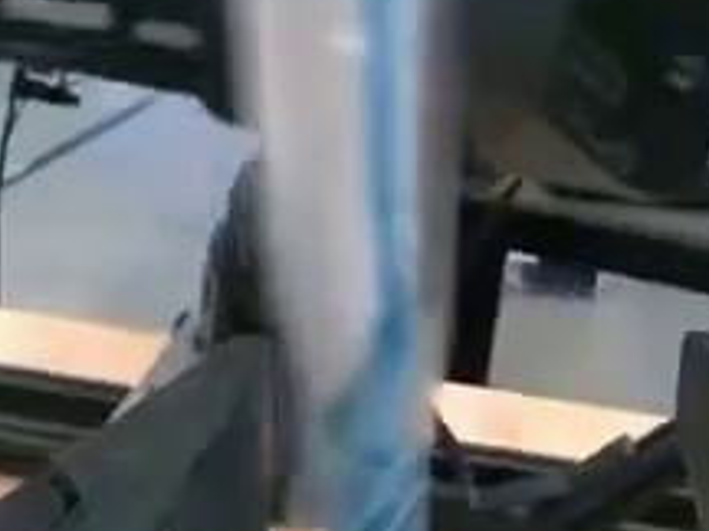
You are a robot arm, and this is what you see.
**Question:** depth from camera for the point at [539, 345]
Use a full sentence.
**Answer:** The point at [539, 345] lies at roughly 272.4 centimetres from the camera.

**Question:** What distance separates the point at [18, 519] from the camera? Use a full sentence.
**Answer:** Along the camera's viewing axis, the point at [18, 519] is 6.9 centimetres out.

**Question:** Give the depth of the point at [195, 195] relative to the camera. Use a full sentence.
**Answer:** Along the camera's viewing axis, the point at [195, 195] is 361.5 centimetres out.

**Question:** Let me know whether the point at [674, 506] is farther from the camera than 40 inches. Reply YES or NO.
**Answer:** NO

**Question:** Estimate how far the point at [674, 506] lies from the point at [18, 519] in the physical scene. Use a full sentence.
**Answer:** The direct distance between the point at [18, 519] and the point at [674, 506] works out to 49.3 centimetres.

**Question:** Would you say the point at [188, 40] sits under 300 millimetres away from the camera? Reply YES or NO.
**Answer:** YES

